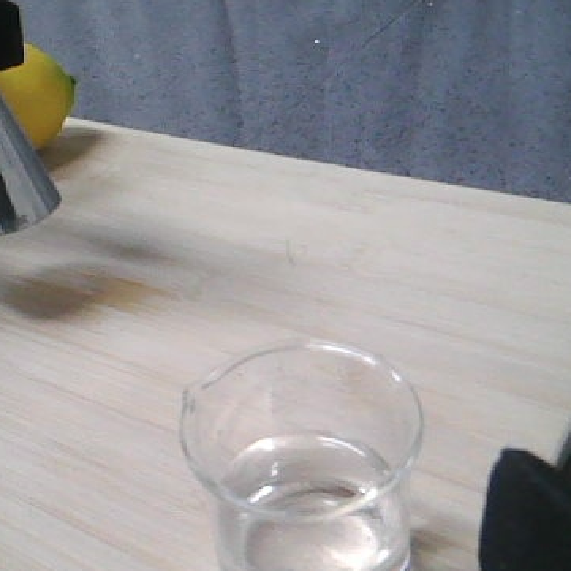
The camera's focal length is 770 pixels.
The image puts the lemon seen at (x=35, y=87) at a depth of three hundred seventy millimetres.
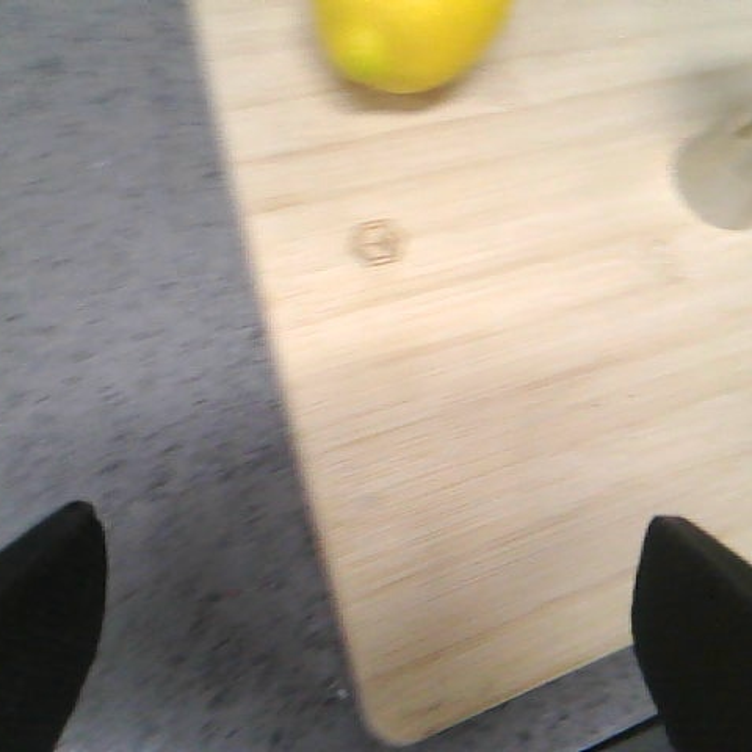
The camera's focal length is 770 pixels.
The image puts the lemon seen at (x=389, y=46) at a depth of two hundred thirty-three millimetres.
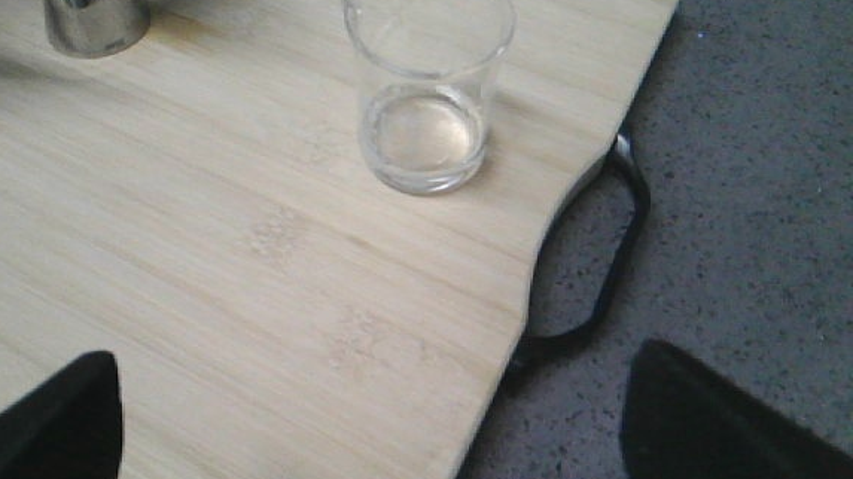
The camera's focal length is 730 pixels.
The image puts the jigger seen at (x=97, y=15) at a depth of two hundred seventy-four millimetres.
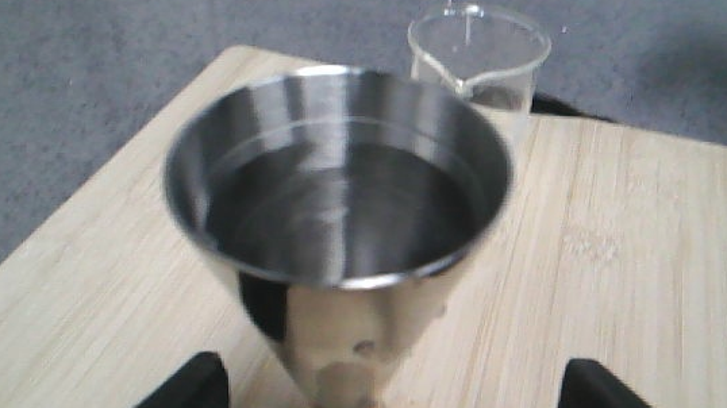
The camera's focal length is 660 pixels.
The image puts the jigger seen at (x=338, y=191) at a depth of one hundred twenty-one millimetres.
